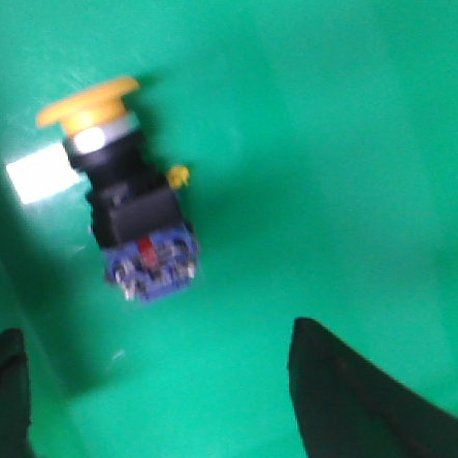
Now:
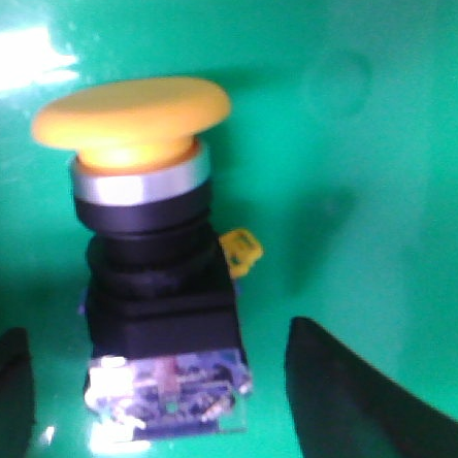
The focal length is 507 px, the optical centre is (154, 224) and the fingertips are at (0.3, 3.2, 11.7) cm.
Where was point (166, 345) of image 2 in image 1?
[138, 226]
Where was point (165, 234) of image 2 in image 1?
[121, 161]
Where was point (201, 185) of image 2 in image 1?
[136, 131]
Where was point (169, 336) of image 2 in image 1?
[138, 219]
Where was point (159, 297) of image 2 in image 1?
[127, 199]
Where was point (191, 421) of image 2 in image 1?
[171, 282]
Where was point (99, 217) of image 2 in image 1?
[83, 161]
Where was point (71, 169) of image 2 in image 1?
[64, 142]
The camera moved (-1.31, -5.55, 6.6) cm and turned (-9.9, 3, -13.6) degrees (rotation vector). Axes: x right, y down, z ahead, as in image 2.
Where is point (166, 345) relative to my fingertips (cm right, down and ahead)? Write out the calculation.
Same point in image 1: (138, 226)
Lens distortion: small
With the camera's turn undone = (138, 226) rotated by (9.9, -3, 13.6) degrees = (122, 131)
Shift in y = 131 - 345 = -214 px
Pixels from centre = 131 - 224 = -93 px
Depth = (focal length × move down - pixels from centre × move ahead) / shift = (507 × (-5.55) - (-93) × 6.6) / (-214) = (-2813.85 - (-613.8)) / (-214) = -2200.05 / (-214) = 10.3 cm
Right of the camera = (x - centre x) × depth / focal length = (166 - 154) × 10.3 / 507 = 0.2 cm
Down from the camera = (y - centre y) × depth / focal length = (345 - 224) × 10.3 / 507 = 2.5 cm
From the fingertips = (right, down, depth) - fingertips = (0.2, 2.5, 10.3) - (0.3, 3.2, 11.7) = (-0.1, -0.7, -1.4) cm
Is that point where the fingertips would close? maybe
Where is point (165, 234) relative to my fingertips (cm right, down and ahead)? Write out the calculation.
Same point in image 1: (121, 161)
Lens distortion: small
With the camera's turn undone = (121, 161) rotated by (9.9, -3, 13.6) degrees = (120, 60)
Shift in y = 60 - 234 = -174 px
Pixels from centre = 60 - 224 = -164 px
Depth = (focal length × move down - pixels from centre × move ahead) / shift = (507 × (-5.55) - (-164) × 6.6) / (-174) = (-2813.85 - (-1082.4)) / (-174) = -1731.45 / (-174) = 10.0 cm
Right of the camera = (x - centre x) × depth / focal length = (165 - 154) × 10.0 / 507 = 0.2 cm
Down from the camera = (y - centre y) × depth / focal length = (234 - 224) × 10.0 / 507 = 0.2 cm
From the fingertips = (right, down, depth) - fingertips = (0.2, 0.2, 10.0) - (0.3, 3.2, 11.7) = (-0.1, -3.0, -1.7) cm
Is that point where the fingertips would close? no
